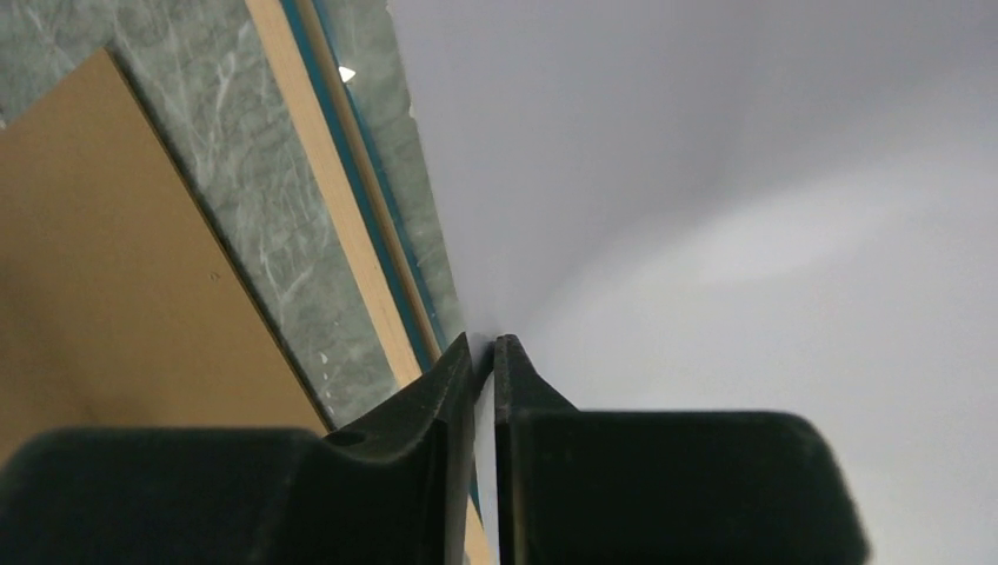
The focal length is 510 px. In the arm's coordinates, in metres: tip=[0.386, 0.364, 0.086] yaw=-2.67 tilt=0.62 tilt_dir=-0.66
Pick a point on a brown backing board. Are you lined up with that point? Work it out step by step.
Brown backing board: at (140, 346)
Spot straight below the gripper: (545, 272)
Error right in the picture ≈ -0.229 m
Error up in the picture ≈ -0.059 m
Picture right, in the arm's axes = (cos(yaw), sin(yaw)) = (cos(-2.67), sin(-2.67)) = (-0.891, -0.454)
Picture up, in the arm's axes = (-sin(yaw), cos(yaw)) = (0.454, -0.891)
Move = error right × picture right + error up × picture up = -0.229 × (-0.891, -0.454) + (-0.059) × (0.454, -0.891) = (0.177, 0.157) m
Target = tip + move = (0.386, 0.364) + (0.177, 0.157) = (0.563, 0.521) m
Length of the move = √(0.177² + 0.157²) = 0.237 m
Lined up (within 0.02 m)? 0.237 ≥ 0.02, so no
